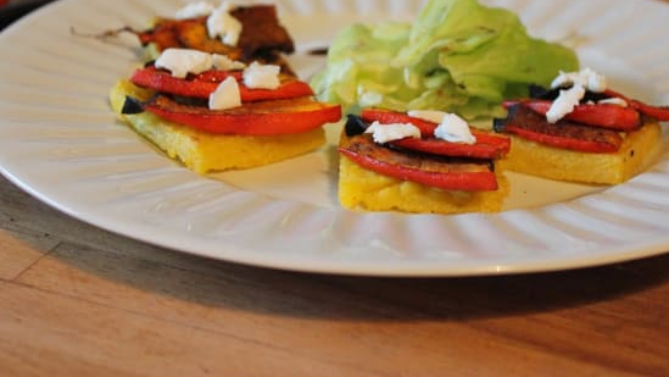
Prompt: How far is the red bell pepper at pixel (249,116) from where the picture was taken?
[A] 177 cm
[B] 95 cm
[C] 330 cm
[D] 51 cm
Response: D

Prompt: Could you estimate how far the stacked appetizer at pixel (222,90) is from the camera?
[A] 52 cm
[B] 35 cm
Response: A

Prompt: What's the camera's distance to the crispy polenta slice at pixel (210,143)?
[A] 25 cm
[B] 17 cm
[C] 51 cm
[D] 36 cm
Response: C

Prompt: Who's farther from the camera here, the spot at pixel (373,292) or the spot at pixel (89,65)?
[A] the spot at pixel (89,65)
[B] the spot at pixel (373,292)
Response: A

